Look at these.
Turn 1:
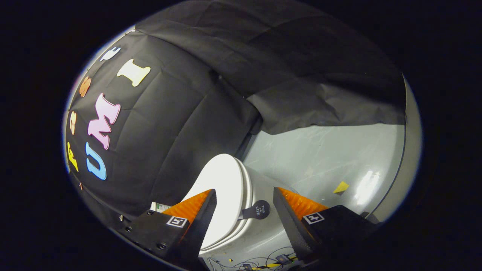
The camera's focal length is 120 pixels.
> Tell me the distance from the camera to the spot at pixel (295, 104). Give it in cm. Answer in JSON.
{"answer_cm": 64.6}
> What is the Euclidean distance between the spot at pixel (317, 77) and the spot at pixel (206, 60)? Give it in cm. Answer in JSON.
{"answer_cm": 60.8}
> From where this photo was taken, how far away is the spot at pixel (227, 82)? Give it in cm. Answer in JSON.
{"answer_cm": 70.7}
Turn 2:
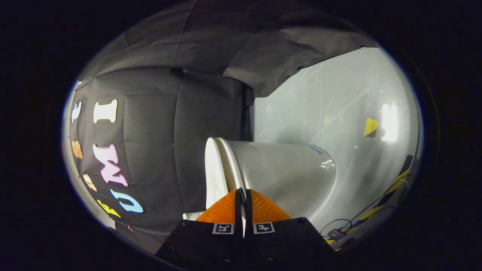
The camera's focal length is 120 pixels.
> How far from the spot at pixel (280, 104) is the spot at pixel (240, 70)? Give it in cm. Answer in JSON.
{"answer_cm": 33.2}
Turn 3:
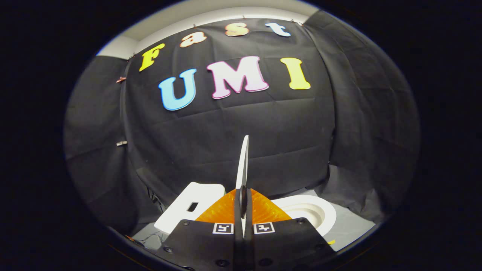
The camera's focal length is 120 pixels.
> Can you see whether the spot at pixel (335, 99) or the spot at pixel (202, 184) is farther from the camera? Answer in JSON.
{"answer": "spot at pixel (335, 99)"}
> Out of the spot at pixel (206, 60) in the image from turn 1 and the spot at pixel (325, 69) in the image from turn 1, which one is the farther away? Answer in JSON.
{"answer": "spot at pixel (206, 60) in the image from turn 1"}
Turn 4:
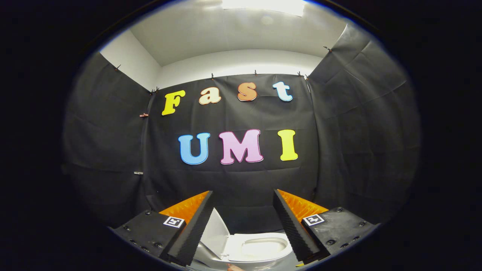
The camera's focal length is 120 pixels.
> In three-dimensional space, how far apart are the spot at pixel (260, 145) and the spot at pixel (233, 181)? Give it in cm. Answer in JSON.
{"answer_cm": 40.6}
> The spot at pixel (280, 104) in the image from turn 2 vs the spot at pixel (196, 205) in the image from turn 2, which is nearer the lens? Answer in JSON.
{"answer": "spot at pixel (280, 104) in the image from turn 2"}
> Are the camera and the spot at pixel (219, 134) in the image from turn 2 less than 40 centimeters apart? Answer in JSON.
{"answer": false}
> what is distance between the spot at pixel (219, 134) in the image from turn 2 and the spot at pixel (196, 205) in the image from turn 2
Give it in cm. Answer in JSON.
{"answer_cm": 65.2}
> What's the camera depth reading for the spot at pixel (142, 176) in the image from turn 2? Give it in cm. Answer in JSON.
{"answer_cm": 56.6}
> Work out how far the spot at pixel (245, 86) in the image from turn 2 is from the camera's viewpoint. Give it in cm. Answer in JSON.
{"answer_cm": 76.1}
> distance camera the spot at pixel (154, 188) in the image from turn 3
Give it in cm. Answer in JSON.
{"answer_cm": 86.5}
